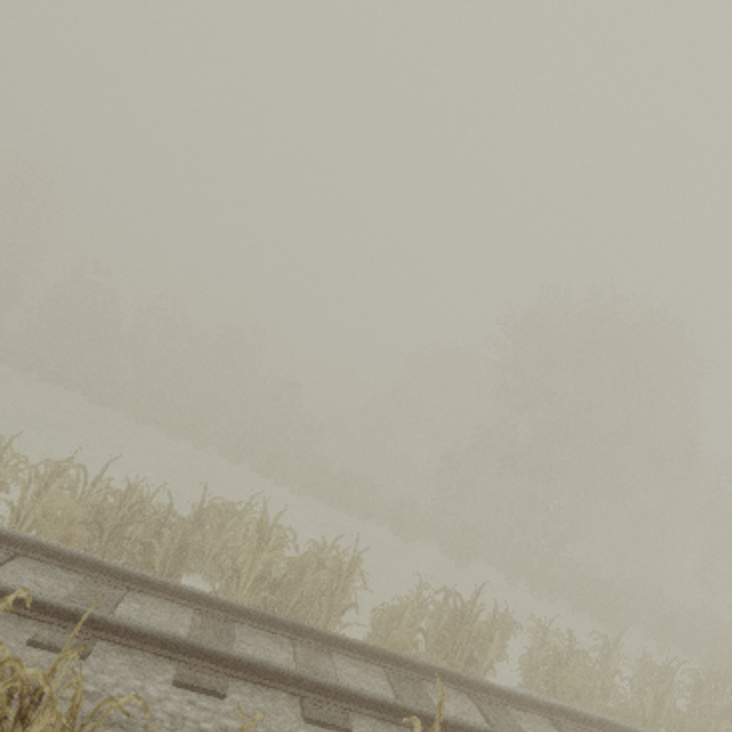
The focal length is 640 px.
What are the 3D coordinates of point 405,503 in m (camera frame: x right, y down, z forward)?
(1.91, 5.85, 27.80)

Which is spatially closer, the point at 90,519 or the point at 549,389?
the point at 90,519

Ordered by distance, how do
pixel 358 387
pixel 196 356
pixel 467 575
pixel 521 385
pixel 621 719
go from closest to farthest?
pixel 621 719, pixel 467 575, pixel 521 385, pixel 196 356, pixel 358 387

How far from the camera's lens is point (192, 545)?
34.2 ft

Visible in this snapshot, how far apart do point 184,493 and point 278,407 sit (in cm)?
1657

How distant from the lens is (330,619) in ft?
34.9

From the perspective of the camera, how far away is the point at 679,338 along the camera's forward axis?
33181 millimetres

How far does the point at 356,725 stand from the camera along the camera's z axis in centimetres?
655

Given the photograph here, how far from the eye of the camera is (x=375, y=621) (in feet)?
37.6

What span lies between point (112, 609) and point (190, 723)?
6.18ft

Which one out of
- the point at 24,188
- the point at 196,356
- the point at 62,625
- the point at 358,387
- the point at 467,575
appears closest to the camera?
the point at 62,625

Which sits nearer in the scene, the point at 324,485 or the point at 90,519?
the point at 90,519

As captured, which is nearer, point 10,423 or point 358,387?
point 10,423

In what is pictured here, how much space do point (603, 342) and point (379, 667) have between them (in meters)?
25.9

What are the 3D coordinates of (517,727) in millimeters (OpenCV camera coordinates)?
(1895, 4368, 7873)

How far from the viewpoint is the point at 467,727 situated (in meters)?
6.89

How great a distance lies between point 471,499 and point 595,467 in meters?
5.94

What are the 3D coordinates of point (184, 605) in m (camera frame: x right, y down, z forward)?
(-2.01, 2.74, 7.97)

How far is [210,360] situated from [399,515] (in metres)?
21.2

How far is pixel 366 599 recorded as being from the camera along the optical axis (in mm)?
16741

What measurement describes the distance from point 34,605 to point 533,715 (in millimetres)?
6255
